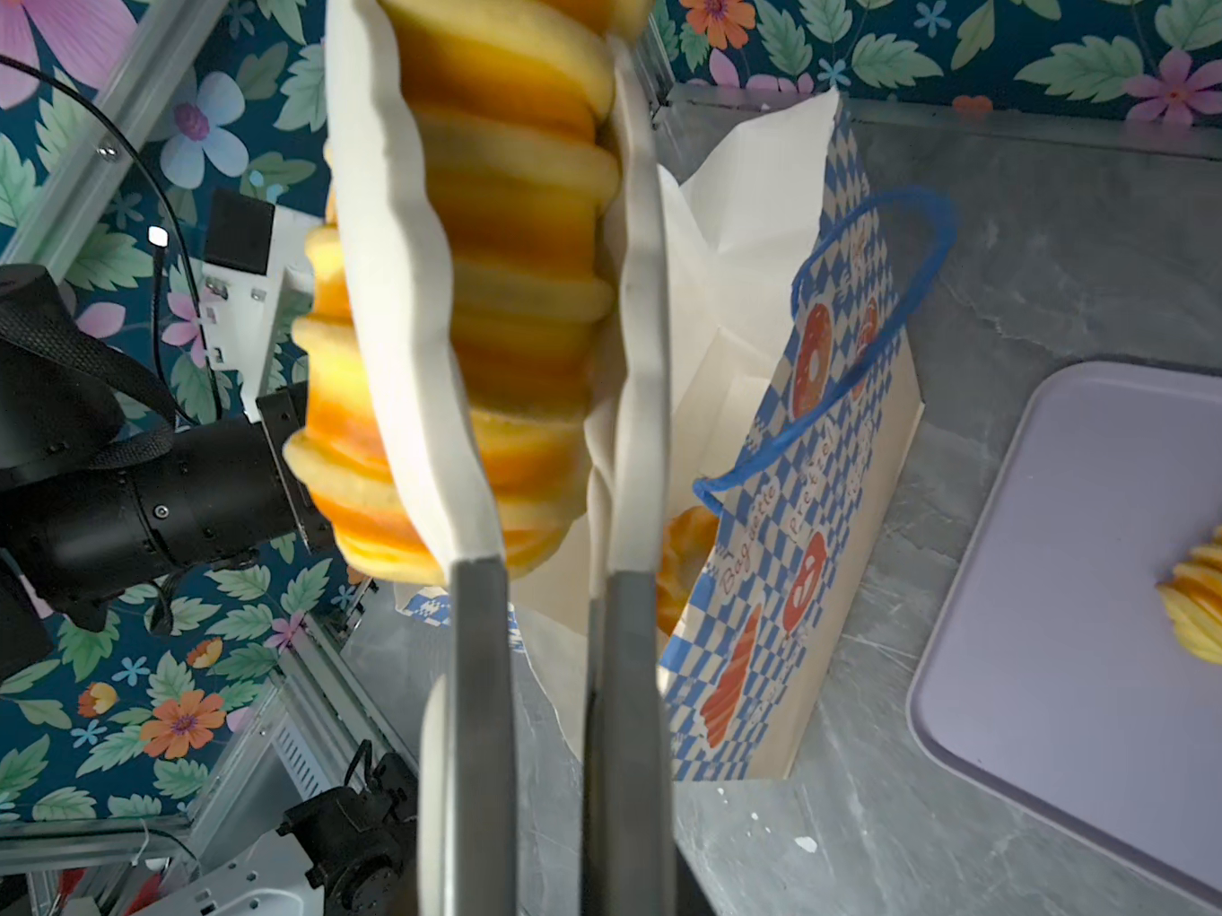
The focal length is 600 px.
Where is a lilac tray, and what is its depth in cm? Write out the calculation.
Position in the image: (1135, 745)
Edges: (1137, 364), (1137, 867)
Span in pixels = 867 - 364 = 503 px
Real span ≈ 28.5 cm
Distance = focal length * real span / span in pixels = 600 * 28.5 / 503 = 34.0 cm
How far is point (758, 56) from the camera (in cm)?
61.0
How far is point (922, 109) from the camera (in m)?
0.533
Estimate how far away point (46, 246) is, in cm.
42.2
